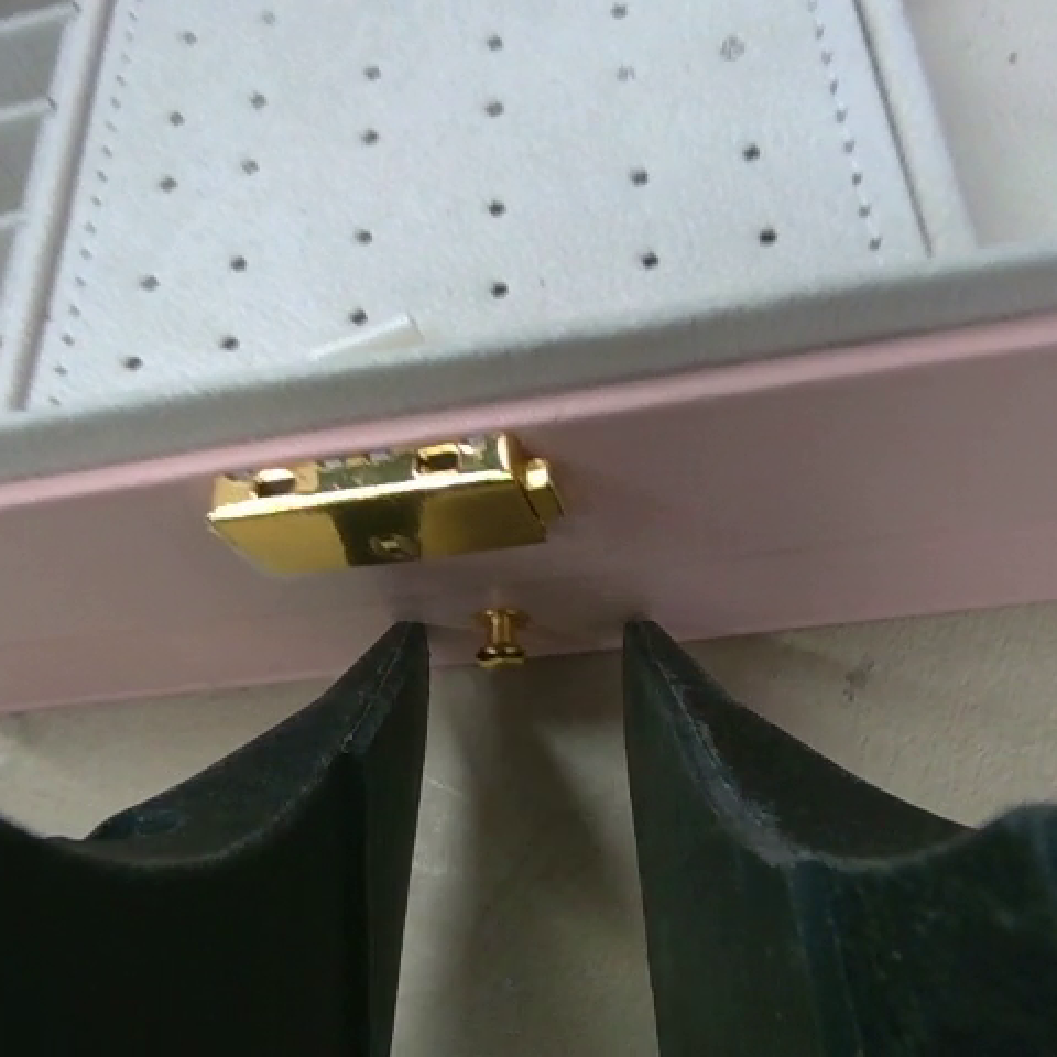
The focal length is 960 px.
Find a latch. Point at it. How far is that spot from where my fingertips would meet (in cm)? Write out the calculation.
Where the fingertips would meet: pixel (522, 642), depth ≈ 15.0 cm
Latch: pixel (382, 503), depth ≈ 9.6 cm
Forward = object depth − fingertip depth = 9.6 − 15.0 = -5.4 cm
Right of the fingertips ≈ -1.4 cm
Down from the fingertips ≈ -1.9 cm
Distance = √(forward² + right² + down²) = √((-5.4)² + (-1.4)² + (-1.9)²) = 5.9 cm
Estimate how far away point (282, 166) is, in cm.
12.1
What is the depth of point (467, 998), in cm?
14.4
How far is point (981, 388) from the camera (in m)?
0.090
